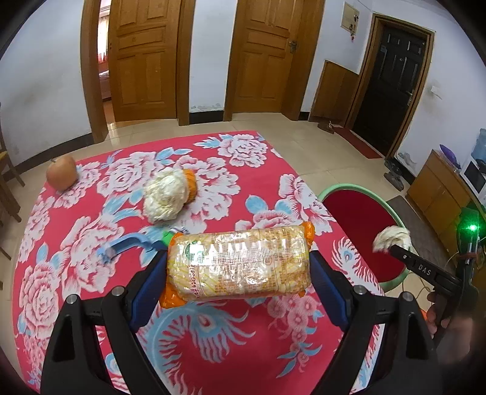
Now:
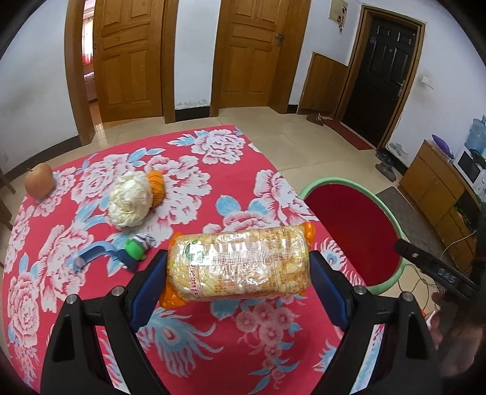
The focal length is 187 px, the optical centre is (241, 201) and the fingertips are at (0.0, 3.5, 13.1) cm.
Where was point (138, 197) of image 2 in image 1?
[177, 192]
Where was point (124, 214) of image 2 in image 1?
[162, 208]
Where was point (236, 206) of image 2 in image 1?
[263, 205]
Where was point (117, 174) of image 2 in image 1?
[146, 171]
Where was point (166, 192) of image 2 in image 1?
[198, 190]
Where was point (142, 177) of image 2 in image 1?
[181, 173]
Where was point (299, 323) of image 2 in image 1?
[321, 311]
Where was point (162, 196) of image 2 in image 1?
[194, 193]
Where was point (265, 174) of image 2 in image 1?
[287, 178]
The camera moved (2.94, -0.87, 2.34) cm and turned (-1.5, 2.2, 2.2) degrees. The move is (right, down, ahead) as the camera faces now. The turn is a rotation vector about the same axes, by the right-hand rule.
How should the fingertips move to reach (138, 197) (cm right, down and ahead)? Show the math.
Match in image 1: (177, 192)
Lens distortion: too large to triangulate
Estimated depth ≈ 18.2 cm
Right of the camera ≈ -11.2 cm
Down from the camera ≈ -0.4 cm
Offset = (right, down, depth) - fingertips = (-11.2, -0.4, 18.2) - (0.0, 3.5, 13.1) = (-11.2, -3.9, 5.1) cm
Would closing now pinch that exact spot? no
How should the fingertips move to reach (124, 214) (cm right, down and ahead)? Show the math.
Match in image 1: (162, 208)
Lens distortion: too large to triangulate
Estimated depth ≈ 18.1 cm
Right of the camera ≈ -13.0 cm
Down from the camera ≈ 1.6 cm
Offset = (right, down, depth) - fingertips = (-13.0, 1.6, 18.1) - (0.0, 3.5, 13.1) = (-13.0, -1.9, 5.0) cm
Would closing now pinch that exact spot? no
